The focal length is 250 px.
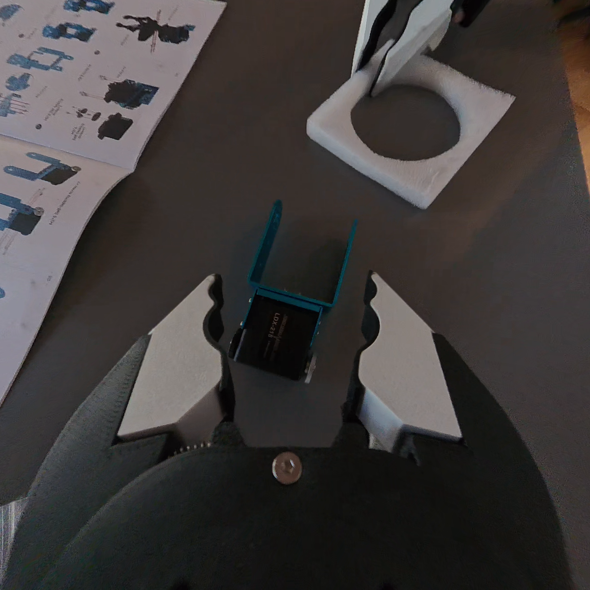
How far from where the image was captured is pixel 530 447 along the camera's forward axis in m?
0.15

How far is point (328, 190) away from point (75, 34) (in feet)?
0.98

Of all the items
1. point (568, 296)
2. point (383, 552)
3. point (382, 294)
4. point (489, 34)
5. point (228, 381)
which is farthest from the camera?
point (489, 34)

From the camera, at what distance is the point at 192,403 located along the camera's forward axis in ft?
0.22

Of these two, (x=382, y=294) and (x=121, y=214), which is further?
(x=121, y=214)

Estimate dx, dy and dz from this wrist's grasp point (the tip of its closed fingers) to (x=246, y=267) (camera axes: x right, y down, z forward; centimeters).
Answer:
(-3.5, -0.6, 2.7)

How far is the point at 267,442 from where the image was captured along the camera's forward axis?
0.15 meters

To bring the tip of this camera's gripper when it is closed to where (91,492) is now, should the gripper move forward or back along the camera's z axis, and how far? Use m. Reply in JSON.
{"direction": "back", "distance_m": 0.103}

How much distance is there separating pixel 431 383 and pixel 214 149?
8.87 inches

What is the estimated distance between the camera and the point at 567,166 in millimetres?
193

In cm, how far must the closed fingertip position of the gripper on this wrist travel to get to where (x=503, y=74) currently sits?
26.6

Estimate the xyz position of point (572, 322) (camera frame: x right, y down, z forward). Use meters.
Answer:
(0.184, 0.018, 0.164)

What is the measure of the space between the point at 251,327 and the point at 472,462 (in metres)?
0.12

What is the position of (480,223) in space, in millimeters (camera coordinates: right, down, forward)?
(137, -53, 184)

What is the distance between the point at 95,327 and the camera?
0.17 metres

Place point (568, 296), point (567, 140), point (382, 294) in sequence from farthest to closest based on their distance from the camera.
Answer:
1. point (567, 140)
2. point (568, 296)
3. point (382, 294)

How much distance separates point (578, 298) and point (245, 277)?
0.23 metres

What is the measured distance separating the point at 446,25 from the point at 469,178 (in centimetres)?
12.4

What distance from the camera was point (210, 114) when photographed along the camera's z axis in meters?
0.21

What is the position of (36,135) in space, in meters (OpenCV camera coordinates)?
(-0.219, -0.135, 0.209)

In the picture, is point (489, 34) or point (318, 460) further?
point (489, 34)

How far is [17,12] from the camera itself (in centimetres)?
25.1

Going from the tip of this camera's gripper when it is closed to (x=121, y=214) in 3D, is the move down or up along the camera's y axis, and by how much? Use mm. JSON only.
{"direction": "up", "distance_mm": 48}

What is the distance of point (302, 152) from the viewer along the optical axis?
0.668 feet

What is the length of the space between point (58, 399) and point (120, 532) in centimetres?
17.1

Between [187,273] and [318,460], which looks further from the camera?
[187,273]

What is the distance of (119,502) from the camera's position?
0.05 m
